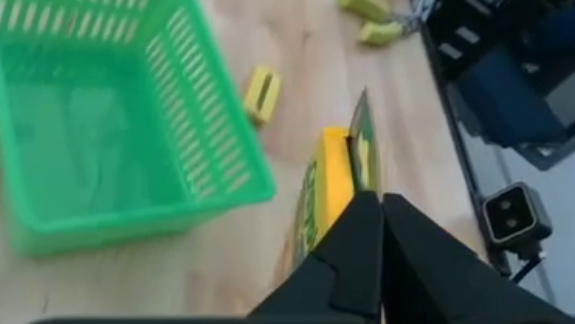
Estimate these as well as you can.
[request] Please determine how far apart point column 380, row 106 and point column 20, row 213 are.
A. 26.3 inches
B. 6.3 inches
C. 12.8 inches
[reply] C. 12.8 inches
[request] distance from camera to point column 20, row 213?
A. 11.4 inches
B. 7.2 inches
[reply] B. 7.2 inches
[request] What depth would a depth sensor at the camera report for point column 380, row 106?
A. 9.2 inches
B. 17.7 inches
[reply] B. 17.7 inches
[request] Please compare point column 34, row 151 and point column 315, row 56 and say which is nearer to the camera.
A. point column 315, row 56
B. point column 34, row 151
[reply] B. point column 34, row 151
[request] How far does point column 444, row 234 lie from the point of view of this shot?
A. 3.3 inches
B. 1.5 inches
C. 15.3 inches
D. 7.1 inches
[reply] A. 3.3 inches
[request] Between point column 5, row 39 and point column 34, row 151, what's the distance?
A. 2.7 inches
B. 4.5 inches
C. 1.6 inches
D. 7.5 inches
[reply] A. 2.7 inches
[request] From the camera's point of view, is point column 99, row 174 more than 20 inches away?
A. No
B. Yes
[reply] A. No
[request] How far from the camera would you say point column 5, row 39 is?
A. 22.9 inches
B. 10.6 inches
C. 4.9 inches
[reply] B. 10.6 inches
